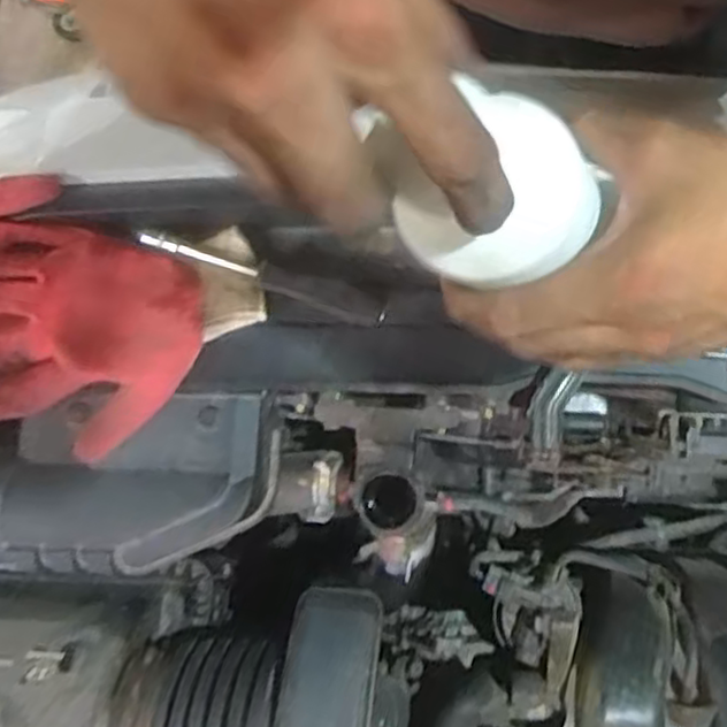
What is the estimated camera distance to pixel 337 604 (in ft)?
1.769

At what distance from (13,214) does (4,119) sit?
130mm

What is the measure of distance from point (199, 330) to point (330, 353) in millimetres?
82

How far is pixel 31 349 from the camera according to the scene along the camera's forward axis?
52.2 centimetres

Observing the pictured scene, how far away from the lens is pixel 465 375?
1.684ft

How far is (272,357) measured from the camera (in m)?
0.514

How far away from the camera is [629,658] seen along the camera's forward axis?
53.7 centimetres

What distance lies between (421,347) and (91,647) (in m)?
0.277

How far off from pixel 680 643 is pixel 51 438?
427 millimetres

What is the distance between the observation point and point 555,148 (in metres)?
0.267

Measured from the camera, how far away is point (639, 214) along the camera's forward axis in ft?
0.894

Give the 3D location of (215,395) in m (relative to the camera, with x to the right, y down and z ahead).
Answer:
(-0.088, 0.013, 0.525)

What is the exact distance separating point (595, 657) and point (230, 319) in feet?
1.057

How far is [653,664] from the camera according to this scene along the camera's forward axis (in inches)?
21.02

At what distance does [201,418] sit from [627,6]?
36.0cm

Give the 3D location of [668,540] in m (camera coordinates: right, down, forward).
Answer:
(0.296, 0.160, 0.759)

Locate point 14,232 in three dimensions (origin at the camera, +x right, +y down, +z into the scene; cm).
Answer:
(-21.4, -8.9, 52.3)

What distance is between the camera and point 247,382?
0.518m
